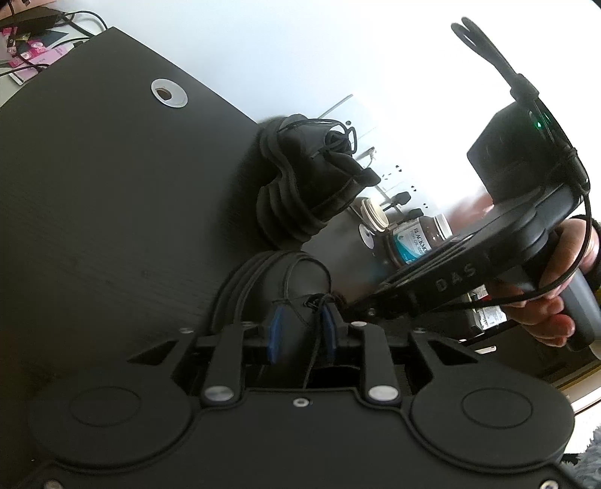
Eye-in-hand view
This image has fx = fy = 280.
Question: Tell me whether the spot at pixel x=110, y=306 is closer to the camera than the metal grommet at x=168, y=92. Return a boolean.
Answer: True

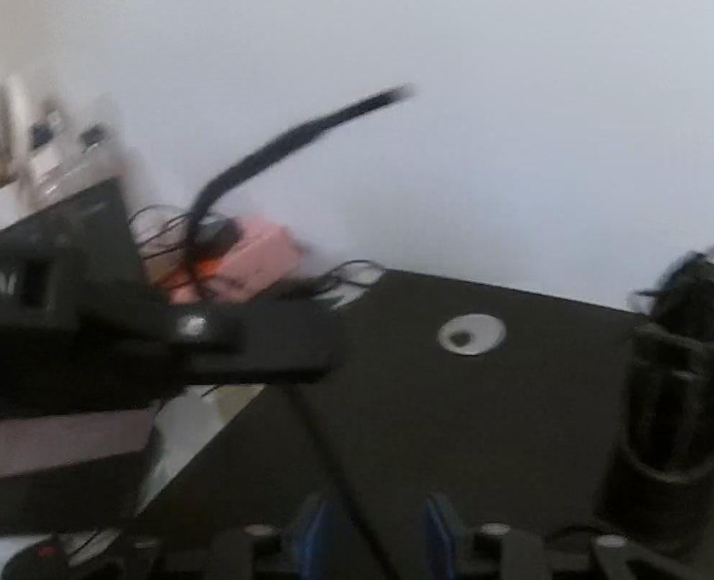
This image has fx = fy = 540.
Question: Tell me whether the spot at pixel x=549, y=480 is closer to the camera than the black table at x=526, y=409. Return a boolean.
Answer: True

